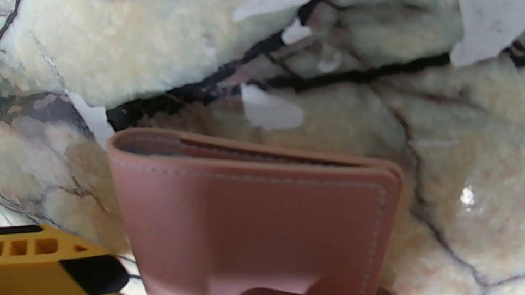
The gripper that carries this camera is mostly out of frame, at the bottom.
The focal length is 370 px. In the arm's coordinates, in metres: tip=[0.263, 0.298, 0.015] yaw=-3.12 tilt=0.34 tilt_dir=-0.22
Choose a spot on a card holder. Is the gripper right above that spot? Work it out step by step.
Card holder: pixel (238, 228)
Where the gripper would land: (267, 289)
Offset right in the image ~ -0.008 m
Offset up in the image ~ 0.022 m
Image right, in the arm's axes = (cos(yaw), sin(yaw)) = (cos(-3.12), sin(-3.12)) = (-1.000, -0.022)
Image up, in the arm's axes = (-sin(yaw), cos(yaw)) = (0.022, -1.000)
Move = offset right * image right + offset up * image up = -0.008 * (-1.000, -0.022) + 0.022 * (0.022, -1.000) = (0.008, -0.022) m
Goal = tip + move = (0.263, 0.298) + (0.008, -0.022) = (0.271, 0.276) m
Length of the move = sqrt(0.008**2 + (-0.022)**2) = 0.023 m
Lined up (within 0.02 m)? 0.023 >= 0.02, so no
